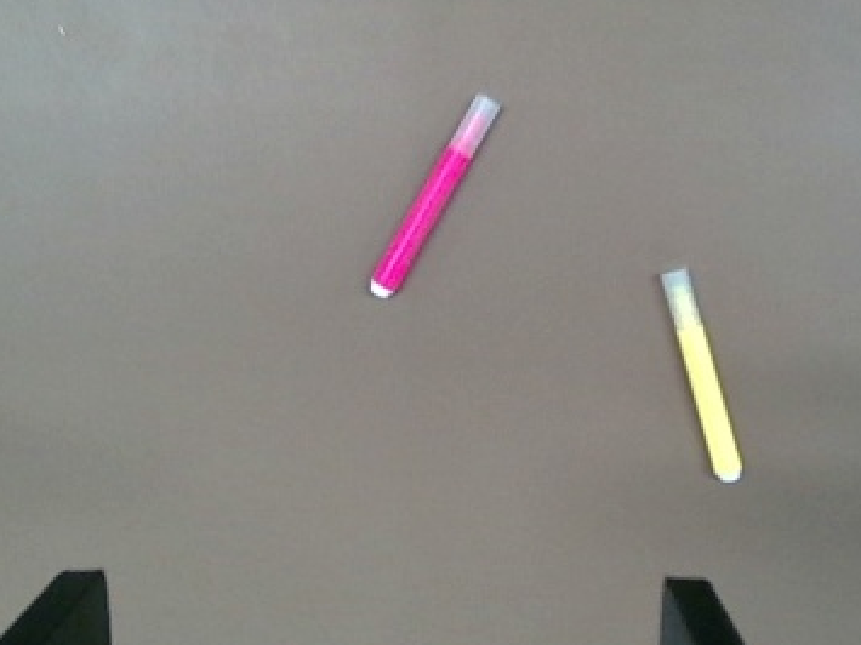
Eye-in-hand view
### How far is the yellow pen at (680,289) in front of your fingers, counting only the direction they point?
Roughly 15.3 in.

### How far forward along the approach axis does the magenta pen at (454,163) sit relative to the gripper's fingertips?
15.6 in along the approach axis.

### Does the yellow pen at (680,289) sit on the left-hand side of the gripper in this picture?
No

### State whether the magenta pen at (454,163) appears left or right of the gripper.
From what I can see, right.

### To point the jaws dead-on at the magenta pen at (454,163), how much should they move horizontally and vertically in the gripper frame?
Move the gripper 0.5 in right and 2.7 in up.

